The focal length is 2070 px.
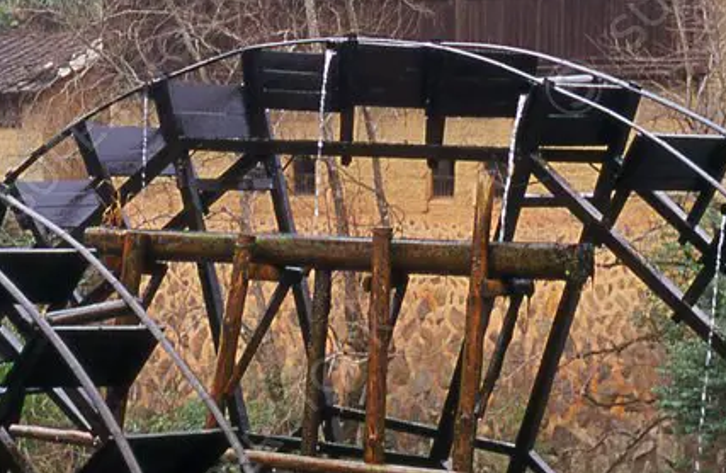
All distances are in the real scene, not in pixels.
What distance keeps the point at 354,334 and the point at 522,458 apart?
7.76m

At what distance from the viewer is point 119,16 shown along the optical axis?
19801 mm

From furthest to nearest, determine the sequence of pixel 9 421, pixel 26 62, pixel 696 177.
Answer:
pixel 26 62 → pixel 696 177 → pixel 9 421

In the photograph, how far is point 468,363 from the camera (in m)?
8.90

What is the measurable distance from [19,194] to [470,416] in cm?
306

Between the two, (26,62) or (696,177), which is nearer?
(696,177)

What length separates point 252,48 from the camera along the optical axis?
10348mm

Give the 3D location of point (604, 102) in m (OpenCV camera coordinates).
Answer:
(1.17, -0.65, 10.18)

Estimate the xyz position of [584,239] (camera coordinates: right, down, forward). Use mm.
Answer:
(1045, 11, 9913)

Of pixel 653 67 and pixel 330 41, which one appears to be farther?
pixel 653 67

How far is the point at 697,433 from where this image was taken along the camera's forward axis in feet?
49.1

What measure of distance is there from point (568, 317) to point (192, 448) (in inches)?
87.7

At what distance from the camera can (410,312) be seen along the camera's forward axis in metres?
18.7

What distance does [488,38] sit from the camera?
19.8 m

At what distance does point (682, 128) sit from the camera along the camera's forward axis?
58.8 feet

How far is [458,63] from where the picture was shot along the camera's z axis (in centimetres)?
1035

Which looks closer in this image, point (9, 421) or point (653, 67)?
point (9, 421)

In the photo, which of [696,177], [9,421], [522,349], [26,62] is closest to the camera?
[9,421]

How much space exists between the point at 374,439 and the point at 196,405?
876cm

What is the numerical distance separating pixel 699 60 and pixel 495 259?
959cm

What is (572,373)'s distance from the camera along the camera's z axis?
17830 millimetres

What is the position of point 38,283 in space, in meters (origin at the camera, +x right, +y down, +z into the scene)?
(-1.33, 0.19, 8.45)

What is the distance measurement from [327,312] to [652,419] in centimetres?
758
